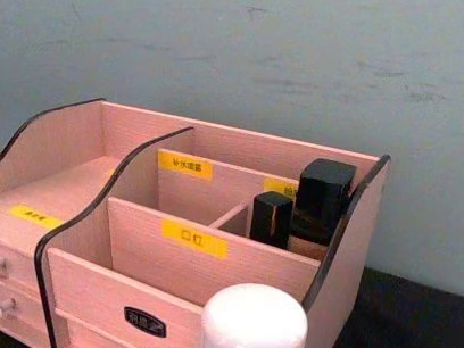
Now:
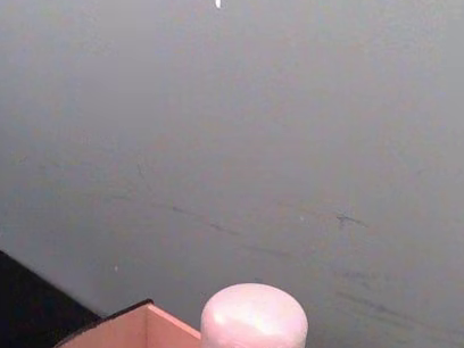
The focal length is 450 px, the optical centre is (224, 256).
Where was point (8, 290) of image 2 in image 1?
out of view
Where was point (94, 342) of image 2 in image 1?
[62, 124]
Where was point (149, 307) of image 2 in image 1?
[103, 103]
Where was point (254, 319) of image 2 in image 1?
moved
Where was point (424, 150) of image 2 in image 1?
out of view
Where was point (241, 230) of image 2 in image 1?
[172, 44]
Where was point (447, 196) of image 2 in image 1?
out of view
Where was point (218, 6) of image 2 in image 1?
out of view
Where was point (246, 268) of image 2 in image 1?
[179, 80]
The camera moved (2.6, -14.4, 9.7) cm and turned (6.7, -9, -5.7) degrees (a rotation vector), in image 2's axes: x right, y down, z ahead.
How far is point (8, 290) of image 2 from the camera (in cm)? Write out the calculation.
In image 1: out of view, so can't triangulate
Depth ≈ 62.5 cm
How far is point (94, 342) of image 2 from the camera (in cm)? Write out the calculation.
In image 1: (62, 124)
Lens distortion: small
Corrected for the turn = (62, 124) rotated by (-6.7, 9, 5.7) degrees = (152, 173)
Shift in y = 173 - 342 = -169 px
Pixels from centre = 173 - 256 = -83 px
Depth = (focal length * move down - pixels from centre * move ahead) / shift = (450 * (-14.4) - (-83) * 9.7) / (-169) = (-6480 - (-805.1)) / (-169) = -5674.9 / (-169) = 33.6 cm
